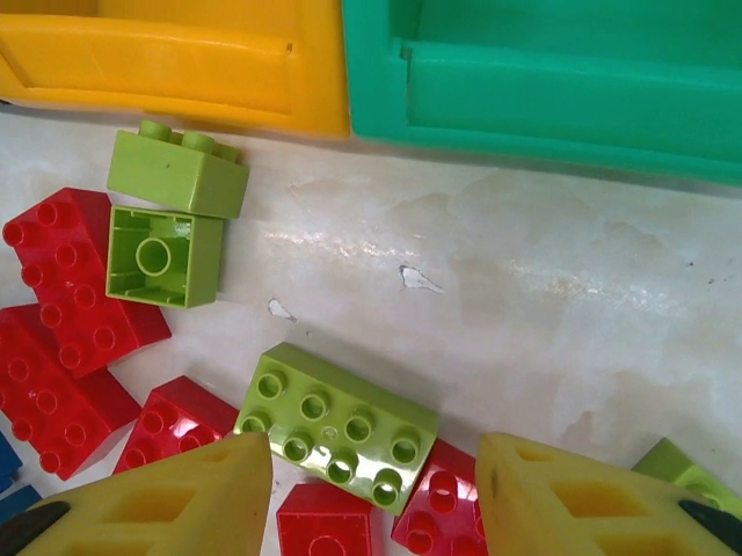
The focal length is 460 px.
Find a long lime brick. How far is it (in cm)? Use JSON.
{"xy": [336, 423], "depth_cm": 15.0}
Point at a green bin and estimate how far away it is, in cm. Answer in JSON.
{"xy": [557, 70], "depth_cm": 10.6}
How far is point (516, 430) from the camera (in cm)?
15.9
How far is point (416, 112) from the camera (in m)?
0.12
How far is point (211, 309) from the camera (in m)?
0.18
